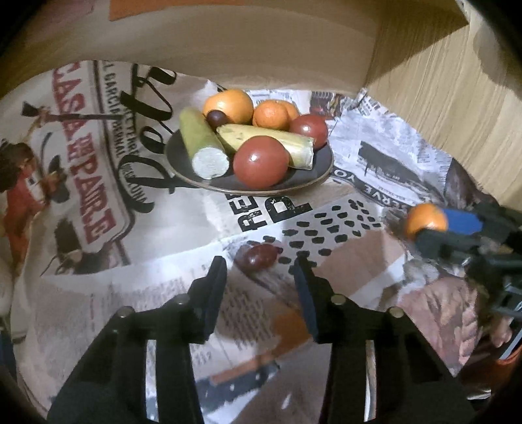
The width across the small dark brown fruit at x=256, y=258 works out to 1.9 cm.
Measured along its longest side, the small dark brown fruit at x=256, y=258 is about 3.2 cm.
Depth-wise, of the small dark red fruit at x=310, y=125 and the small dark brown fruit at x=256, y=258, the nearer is the small dark brown fruit.
